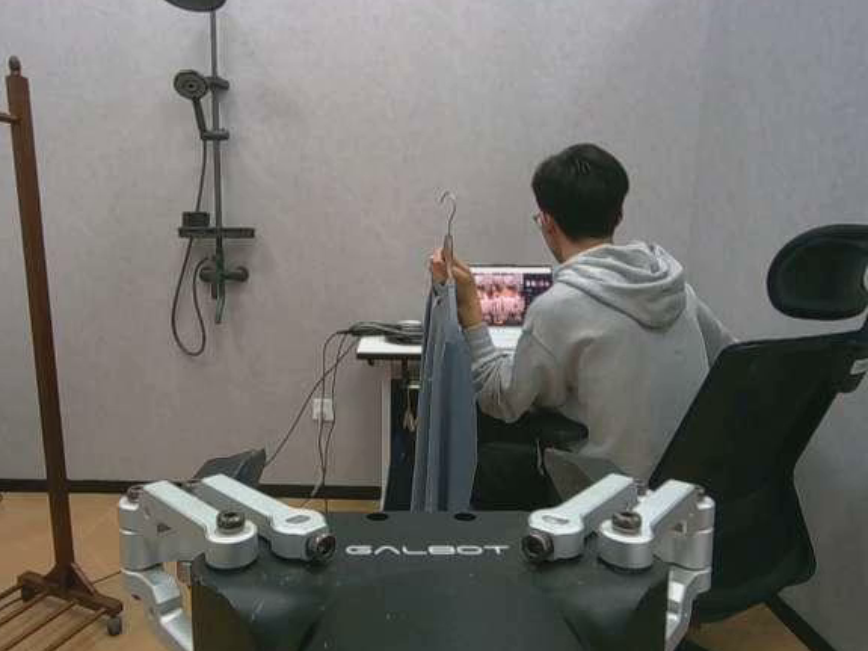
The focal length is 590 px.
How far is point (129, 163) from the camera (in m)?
2.308
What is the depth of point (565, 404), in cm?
127.1
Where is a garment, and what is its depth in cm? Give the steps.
Position in the image: (621, 342)
Opposite edges: (554, 409), (656, 246)
Span in the image = sqrt((656 - 554)^2 + (409 - 246)^2) = 192 px
Actual span: about 39.7 cm
Distance from the camera = focal length * actual span / span in the image = 590 * 39.7 / 192 = 122.0 cm
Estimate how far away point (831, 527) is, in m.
1.543
